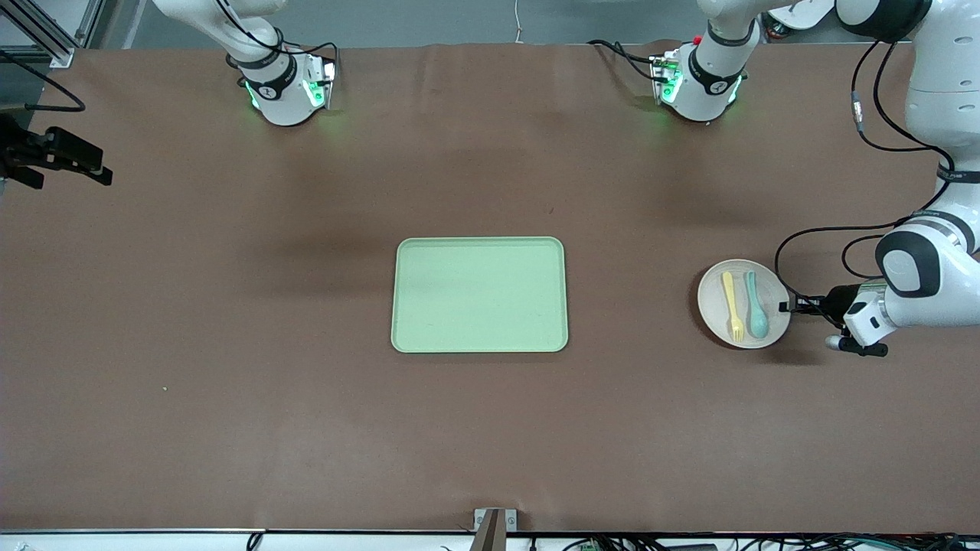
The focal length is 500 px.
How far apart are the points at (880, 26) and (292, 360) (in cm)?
115.2
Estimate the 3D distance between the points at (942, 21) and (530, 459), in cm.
92.2
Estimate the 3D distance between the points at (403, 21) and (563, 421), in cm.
227.5
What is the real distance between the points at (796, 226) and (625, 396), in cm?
58.5
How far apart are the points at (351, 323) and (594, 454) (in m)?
0.58
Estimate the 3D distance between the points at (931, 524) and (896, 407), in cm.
21.4
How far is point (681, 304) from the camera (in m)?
1.12
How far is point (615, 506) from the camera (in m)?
0.97
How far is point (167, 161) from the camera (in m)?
1.27
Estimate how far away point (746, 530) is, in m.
0.95
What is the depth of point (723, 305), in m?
1.11
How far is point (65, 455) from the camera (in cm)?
102.0
